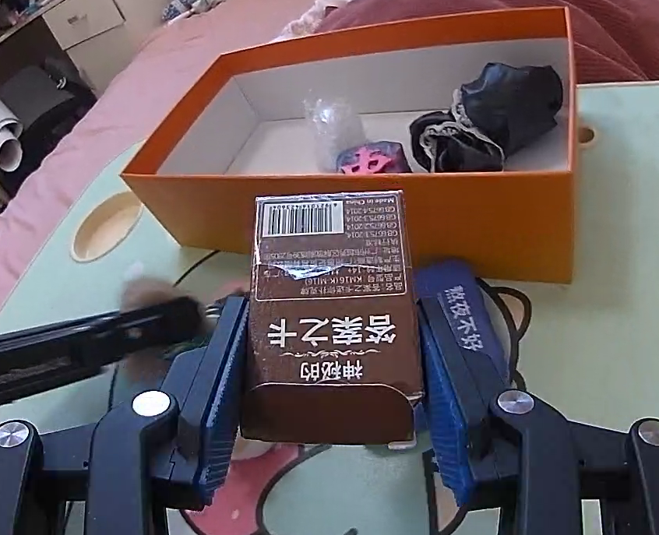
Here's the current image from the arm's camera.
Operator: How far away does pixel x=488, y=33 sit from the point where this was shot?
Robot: 22.6 centimetres.
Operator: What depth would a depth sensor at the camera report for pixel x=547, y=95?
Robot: 21.0 centimetres.
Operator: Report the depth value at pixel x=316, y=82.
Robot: 30.2 centimetres.
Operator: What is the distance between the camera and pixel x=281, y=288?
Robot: 11.3 centimetres.
